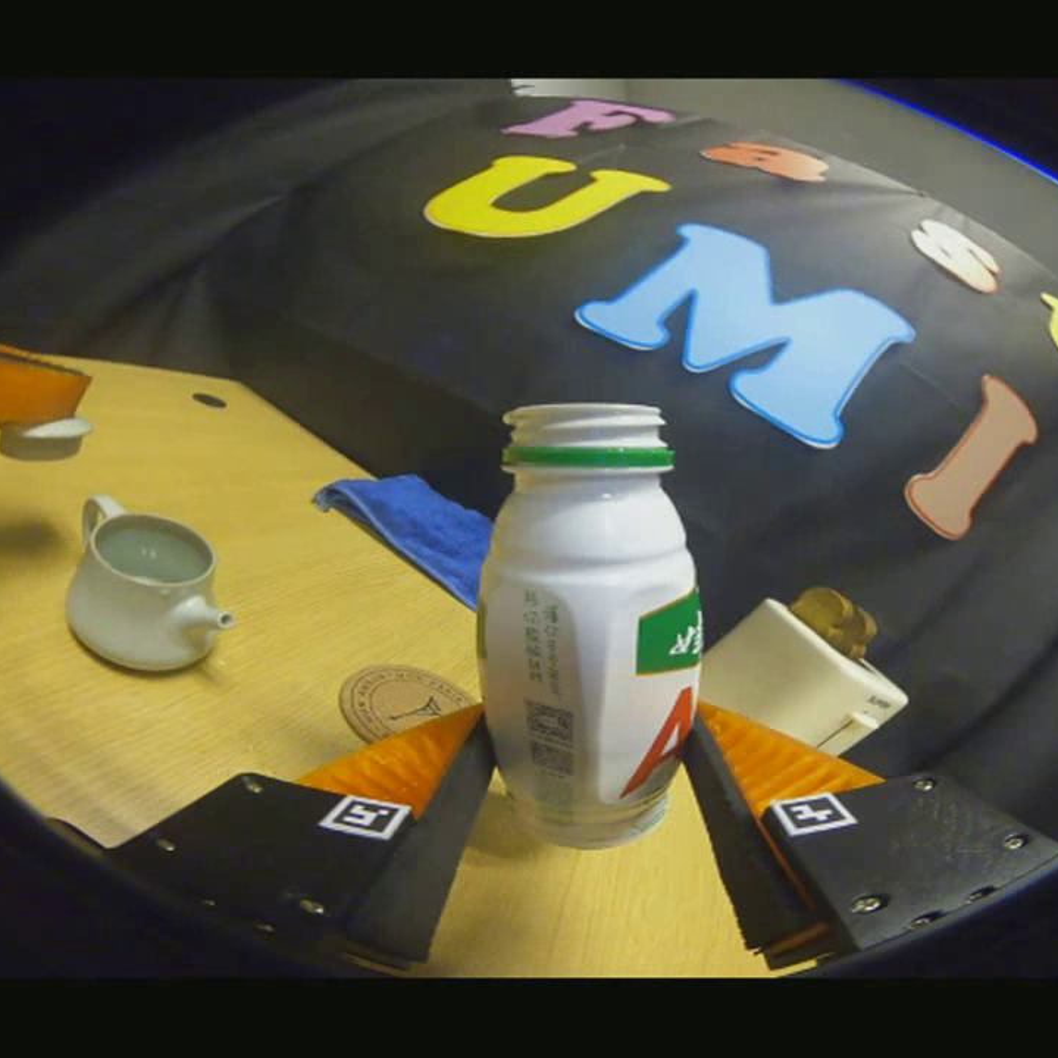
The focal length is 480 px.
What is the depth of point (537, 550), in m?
0.099
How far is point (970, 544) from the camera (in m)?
0.457
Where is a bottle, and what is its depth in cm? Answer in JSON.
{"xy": [591, 629], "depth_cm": 9.8}
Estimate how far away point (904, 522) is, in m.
0.474
